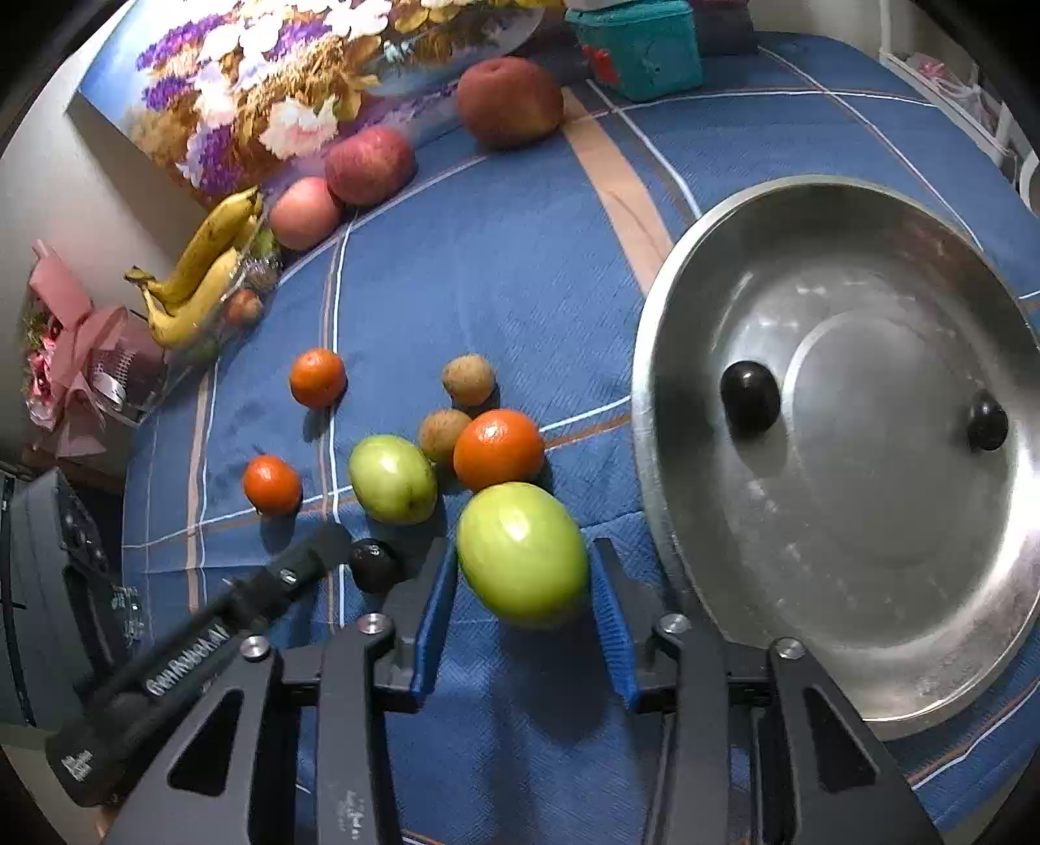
Input: Would a person facing the camera need to reach to their right to get the steel bowl at 814,564?
Output: no
Input: Of left or right, which half of the picture lacks the part of the steel bowl at 814,564?
Output: left
